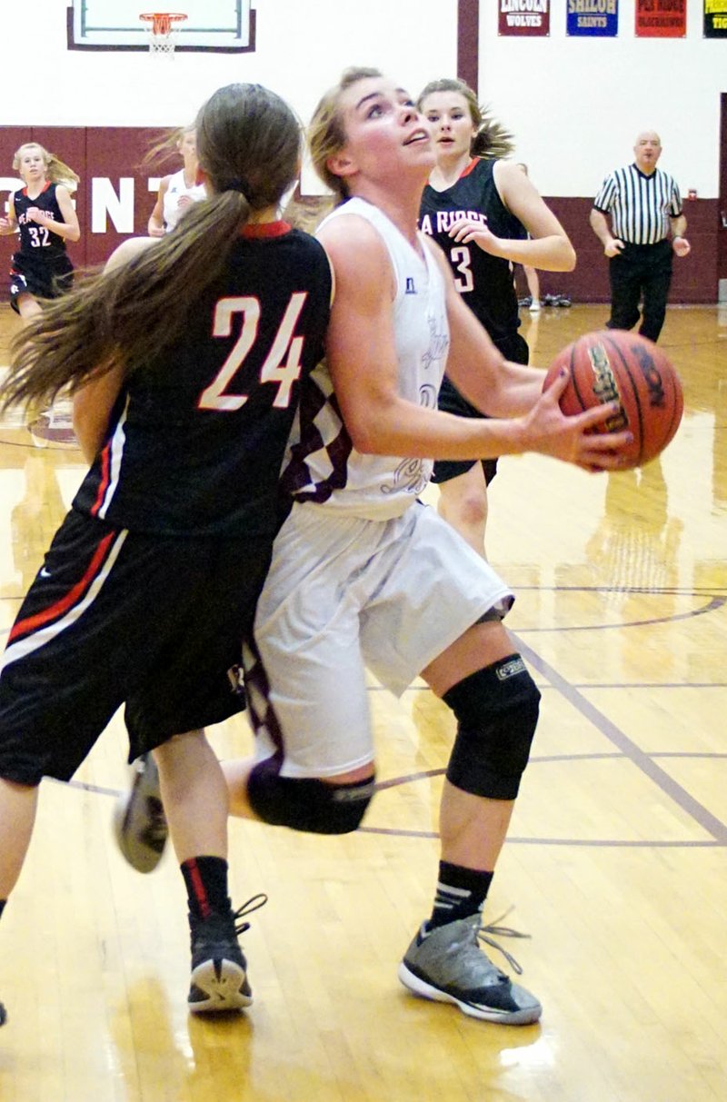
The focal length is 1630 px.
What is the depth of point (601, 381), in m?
2.60
